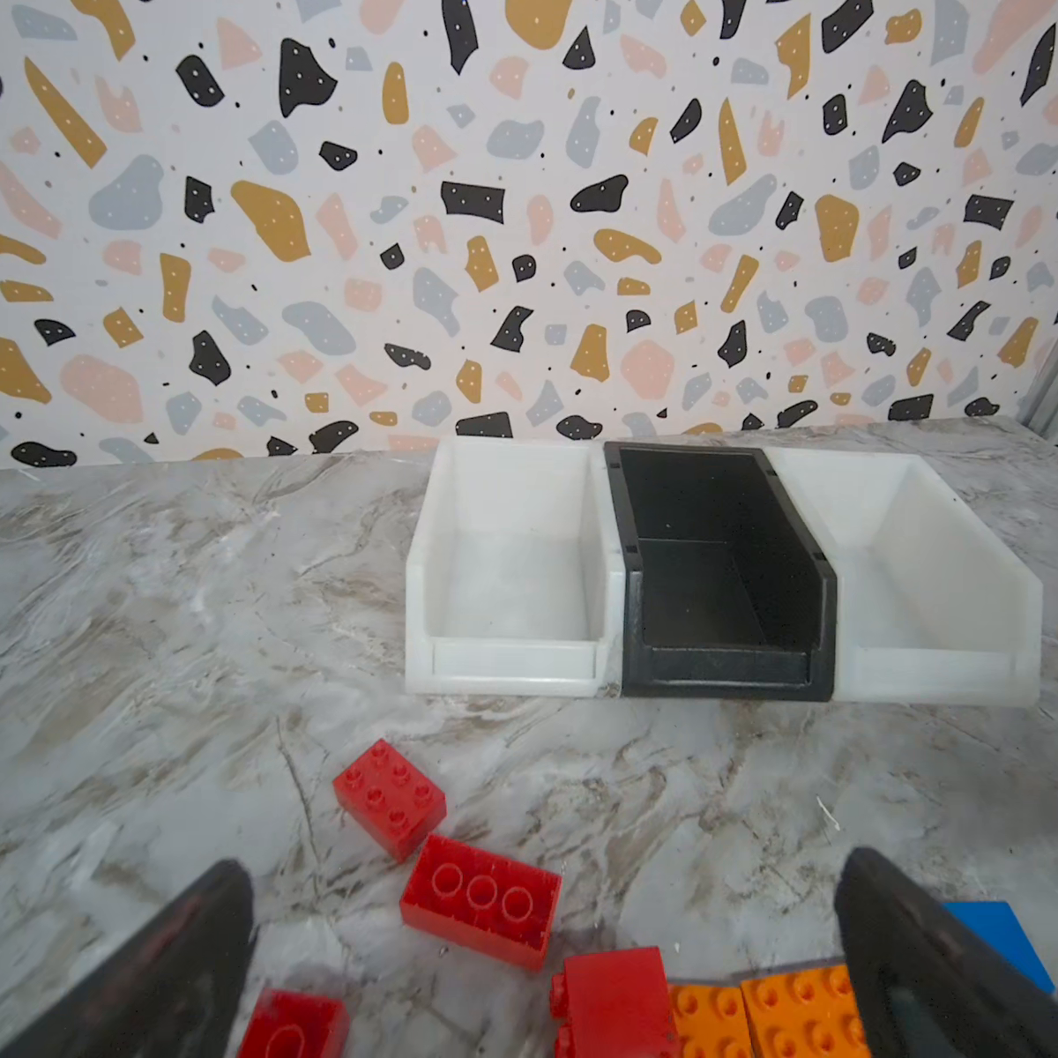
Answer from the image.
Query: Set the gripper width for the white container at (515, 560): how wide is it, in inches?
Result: The white container at (515, 560): about 4.7 inches.
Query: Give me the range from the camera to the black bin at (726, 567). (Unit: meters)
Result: That's 0.458 meters.
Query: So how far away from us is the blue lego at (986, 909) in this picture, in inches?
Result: It's about 10.5 inches away.
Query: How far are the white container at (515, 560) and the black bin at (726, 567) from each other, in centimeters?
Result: Just about 16.4 centimeters.
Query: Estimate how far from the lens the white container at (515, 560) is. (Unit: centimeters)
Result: Roughly 45.4 centimeters from the viewpoint.
